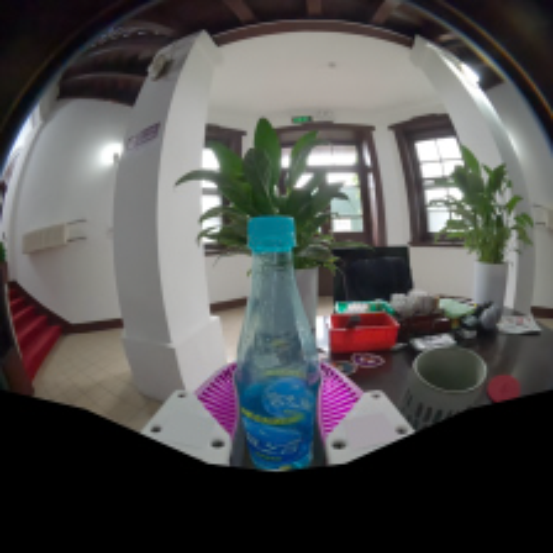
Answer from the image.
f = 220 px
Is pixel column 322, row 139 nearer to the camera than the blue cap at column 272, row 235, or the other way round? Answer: the blue cap at column 272, row 235
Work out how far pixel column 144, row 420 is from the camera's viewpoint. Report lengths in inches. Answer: approximately 43.4 inches
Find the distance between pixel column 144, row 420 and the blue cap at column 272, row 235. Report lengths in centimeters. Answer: approximately 183.1 centimeters
